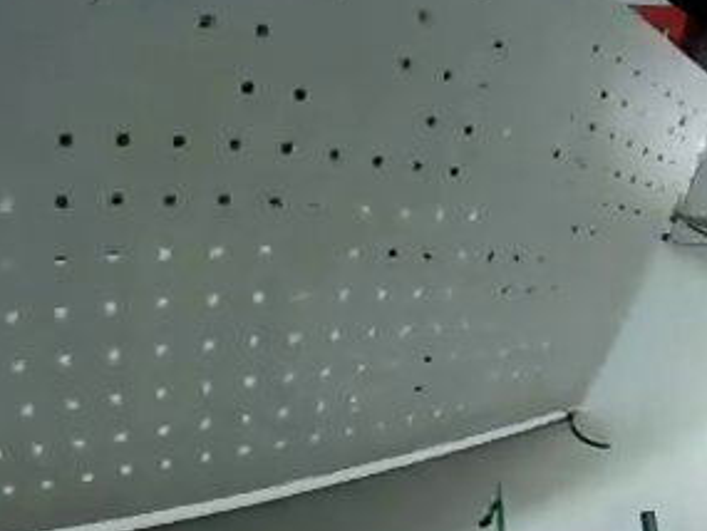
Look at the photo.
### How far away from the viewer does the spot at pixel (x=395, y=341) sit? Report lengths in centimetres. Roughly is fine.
33 centimetres.

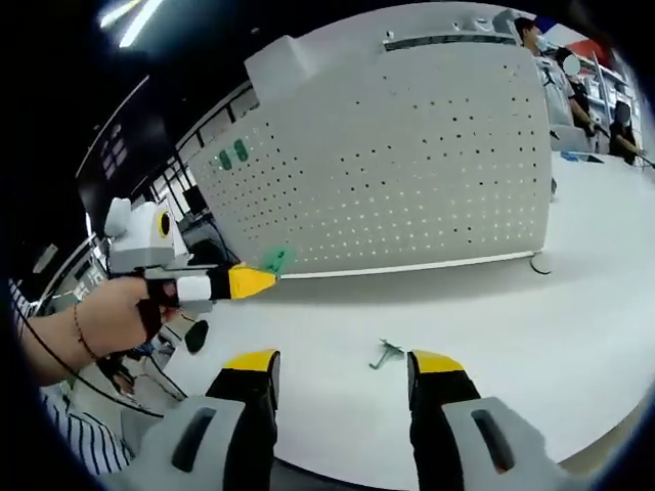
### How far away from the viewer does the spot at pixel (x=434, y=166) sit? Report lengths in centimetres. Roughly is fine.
28 centimetres.

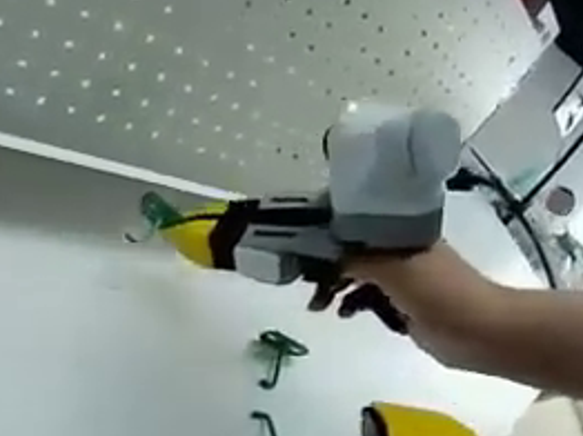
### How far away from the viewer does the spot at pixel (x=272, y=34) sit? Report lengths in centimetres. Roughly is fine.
35 centimetres.

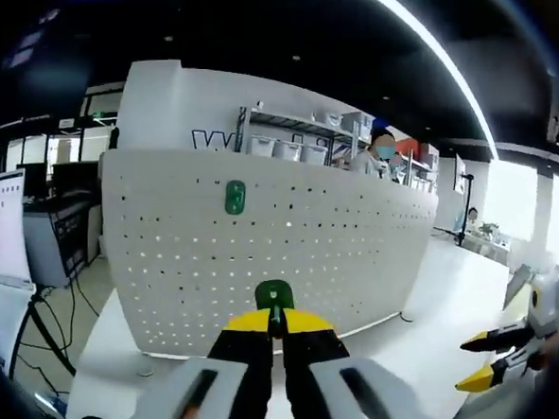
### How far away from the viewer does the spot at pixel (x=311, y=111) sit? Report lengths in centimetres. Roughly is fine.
292 centimetres.

